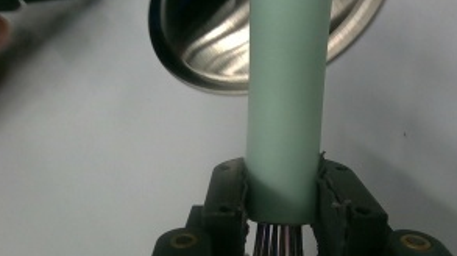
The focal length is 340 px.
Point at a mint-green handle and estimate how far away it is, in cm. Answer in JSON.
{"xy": [290, 8], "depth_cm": 8.3}
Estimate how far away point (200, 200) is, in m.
0.17
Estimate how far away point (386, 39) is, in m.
0.16
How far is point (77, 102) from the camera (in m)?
0.22
